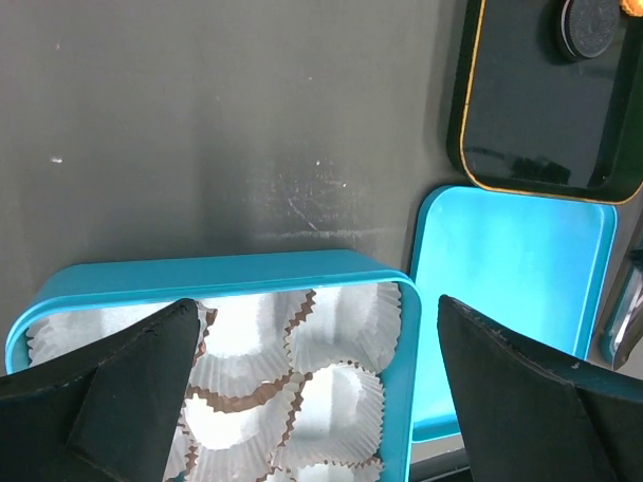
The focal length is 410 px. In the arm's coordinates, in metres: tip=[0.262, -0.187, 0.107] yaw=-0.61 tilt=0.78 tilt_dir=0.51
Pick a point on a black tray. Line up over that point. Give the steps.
Black tray: at (544, 124)
Where the gripper would land: (281, 282)
Gap right in the image ≈ 0.208 m
Gap up in the image ≈ 0.082 m
Image right, in the arm's axes = (cos(yaw), sin(yaw)) = (cos(-0.61), sin(-0.61)) = (0.820, -0.573)
Image up, in the arm's axes = (-sin(yaw), cos(yaw)) = (0.573, 0.820)
Move = gap right × image right + gap up × image up = 0.208 × (0.820, -0.573) + 0.082 × (0.573, 0.820) = (0.218, -0.052) m
Goal = tip + move = (0.262, -0.187) + (0.218, -0.052) = (0.480, -0.239) m
Length of the move = √(0.218² + (-0.052)²) = 0.224 m
Lined up before the move (within 0.02 m)? 0.224 ≥ 0.02, so no
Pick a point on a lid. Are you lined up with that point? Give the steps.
Lid: at (522, 258)
Where the gripper would land: (281, 282)
Gap right in the image ≈ 0.207 m
Gap up in the image ≈ -0.015 m (measured in the arm's xy plane; from this camera angle, the point appears above the landing spot)
Image right, in the arm's axes = (cos(yaw), sin(yaw)) = (cos(-0.61), sin(-0.61)) = (0.820, -0.573)
Image up, in the arm's axes = (-sin(yaw), cos(yaw)) = (0.573, 0.820)
Move = gap right × image right + gap up × image up = 0.207 × (0.820, -0.573) + (-0.015) × (0.573, 0.820) = (0.161, -0.131) m
Goal = tip + move = (0.262, -0.187) + (0.161, -0.131) = (0.423, -0.318) m
Length of the move = √(0.161² + (-0.131)²) = 0.208 m
Lined up (within 0.02 m)? 0.208 ≥ 0.02, so no
